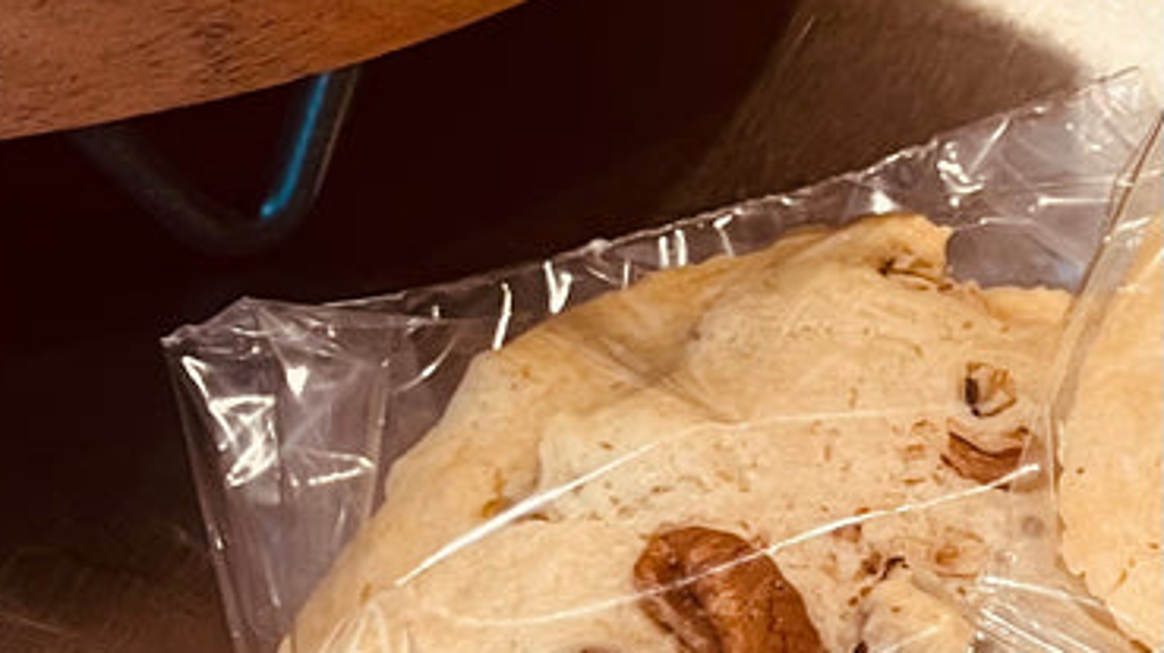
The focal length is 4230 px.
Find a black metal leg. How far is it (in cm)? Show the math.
Pixel: (209, 209)
Endpoints: (127, 194), (335, 146)
Apparent size = √((335 - 127)² + (194 - 146)²) = 213 px
Actual size ≈ 2.5 cm
Distance from the camera = focal length × actual size / apparent size = 4230 × 2.5 / 213 = 49.6 cm
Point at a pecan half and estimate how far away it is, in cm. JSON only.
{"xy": [746, 638], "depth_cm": 41.8}
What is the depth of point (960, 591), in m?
0.420
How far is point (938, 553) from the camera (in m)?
0.424
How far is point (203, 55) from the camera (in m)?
0.436
